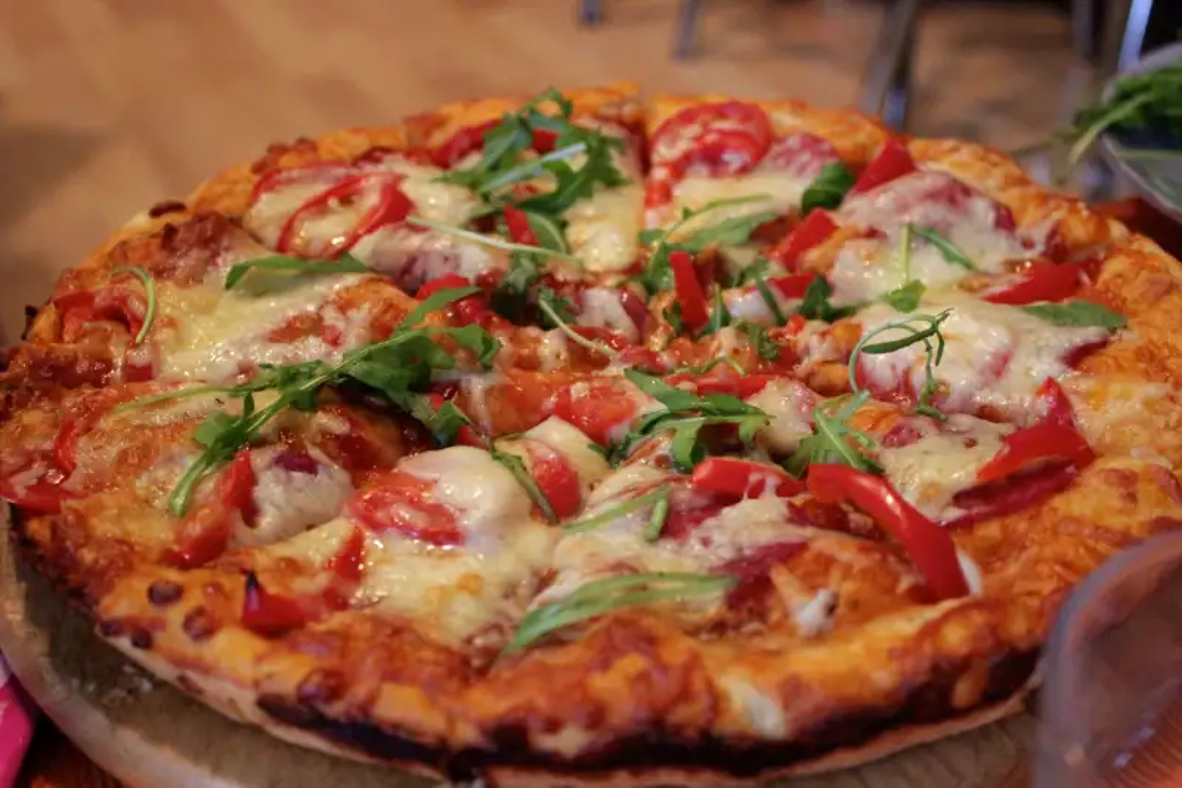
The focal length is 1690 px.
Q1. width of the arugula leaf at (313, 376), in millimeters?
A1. 33 mm

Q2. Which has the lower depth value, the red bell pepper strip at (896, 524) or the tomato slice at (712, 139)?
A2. the red bell pepper strip

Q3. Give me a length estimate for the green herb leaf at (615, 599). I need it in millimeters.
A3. 52 mm

